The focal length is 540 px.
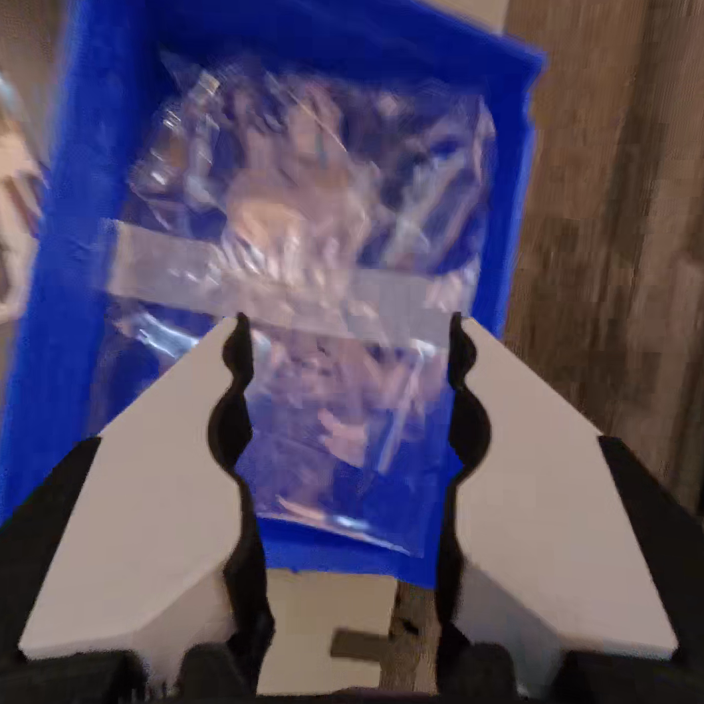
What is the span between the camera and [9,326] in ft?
0.984

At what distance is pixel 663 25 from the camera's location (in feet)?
4.140

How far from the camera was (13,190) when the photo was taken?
299 millimetres

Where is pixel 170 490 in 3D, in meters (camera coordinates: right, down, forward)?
(-0.027, 0.021, 0.080)

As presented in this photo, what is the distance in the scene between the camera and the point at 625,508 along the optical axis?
7.8 centimetres

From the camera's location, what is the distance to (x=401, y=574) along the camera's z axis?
312 millimetres

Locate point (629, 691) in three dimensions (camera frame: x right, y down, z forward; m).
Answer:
(0.030, 0.036, 0.056)

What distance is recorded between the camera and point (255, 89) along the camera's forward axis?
0.974 ft

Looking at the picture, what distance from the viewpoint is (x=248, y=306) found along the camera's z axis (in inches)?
12.11

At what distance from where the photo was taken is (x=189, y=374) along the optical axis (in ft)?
0.348

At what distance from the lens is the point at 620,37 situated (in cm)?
122.7
